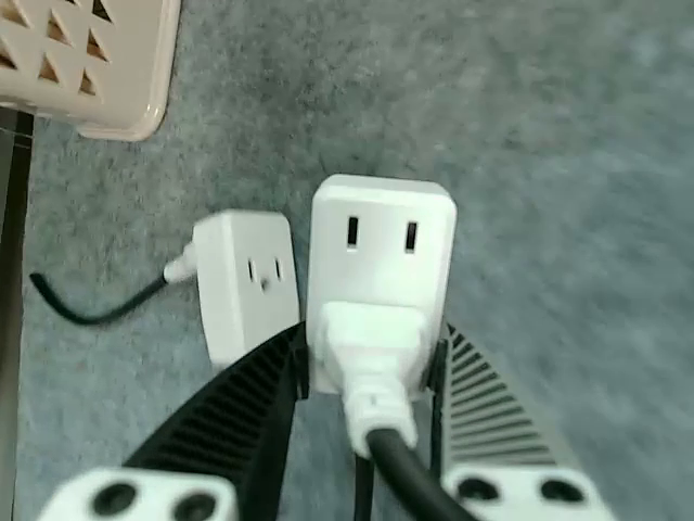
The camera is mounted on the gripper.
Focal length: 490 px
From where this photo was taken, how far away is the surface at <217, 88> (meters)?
approx. 0.19 meters
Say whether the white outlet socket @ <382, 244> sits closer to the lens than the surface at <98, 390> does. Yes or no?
yes
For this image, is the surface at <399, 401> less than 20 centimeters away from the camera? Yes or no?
yes
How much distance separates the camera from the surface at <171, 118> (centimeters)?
approx. 20 centimeters
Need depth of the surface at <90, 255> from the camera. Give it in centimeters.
approx. 23 centimeters
